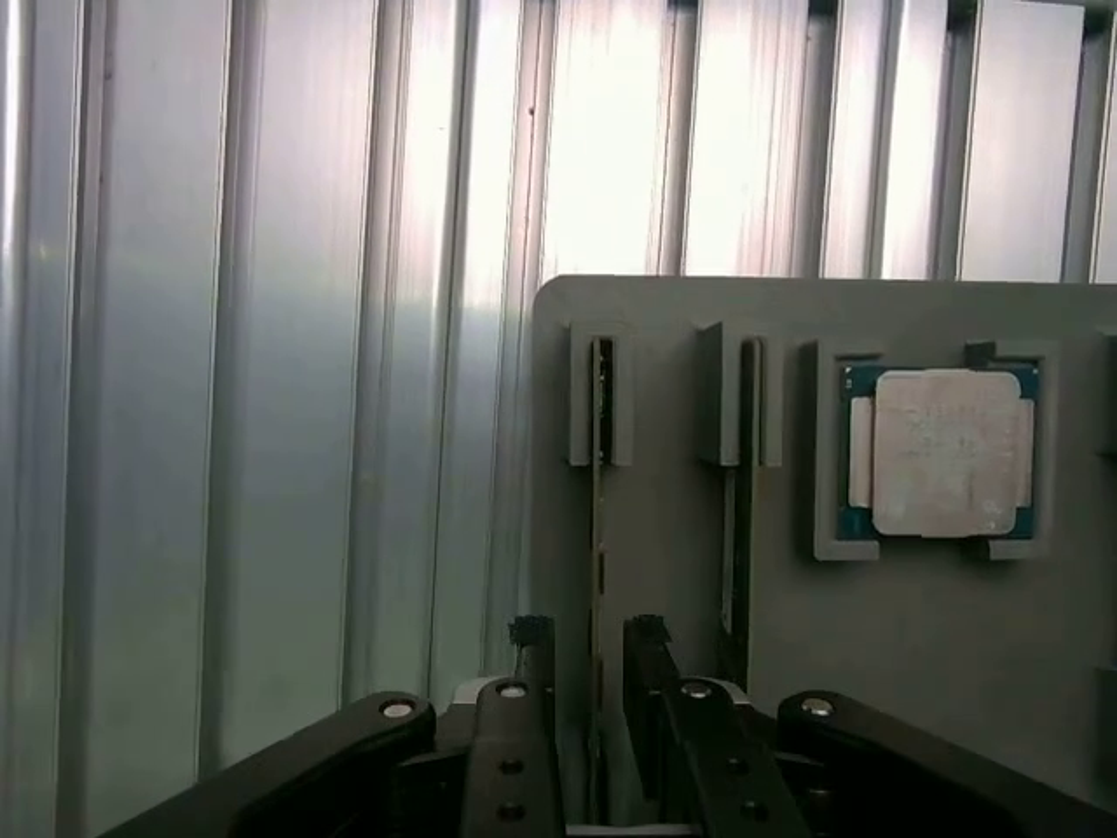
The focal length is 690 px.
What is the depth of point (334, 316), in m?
0.191
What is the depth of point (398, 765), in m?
0.092
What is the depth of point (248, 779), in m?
0.081
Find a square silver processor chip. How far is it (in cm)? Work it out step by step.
Location: (952, 440)
Endpoints: (948, 537), (953, 371)
Apparent span = sqrt((953 - 948)^2 + (537 - 371)^2) = 166 px
Actual span: about 4.3 cm
Distance from the camera = focal length * actual span / apparent span = 690 * 4.3 / 166 = 17.9 cm
